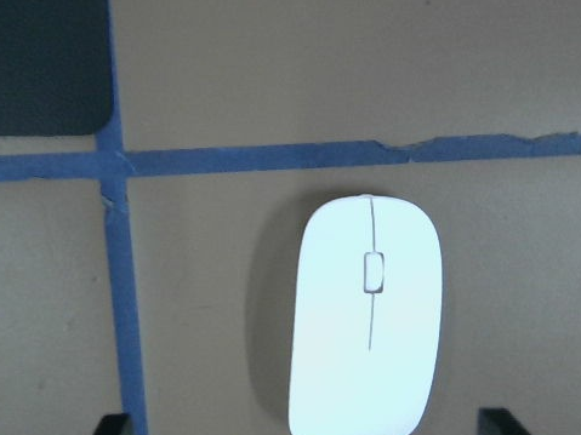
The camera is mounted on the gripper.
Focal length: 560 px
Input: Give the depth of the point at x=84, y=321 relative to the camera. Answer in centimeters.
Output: ~22.4cm.
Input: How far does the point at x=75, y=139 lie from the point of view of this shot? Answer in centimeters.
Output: ~20.5cm.
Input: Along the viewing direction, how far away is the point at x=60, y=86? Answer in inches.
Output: ~7.8in.
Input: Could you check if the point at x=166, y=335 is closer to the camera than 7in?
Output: No.
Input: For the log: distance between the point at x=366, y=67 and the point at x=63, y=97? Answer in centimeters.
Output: ~11.2cm.
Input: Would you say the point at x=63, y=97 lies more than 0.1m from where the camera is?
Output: Yes.
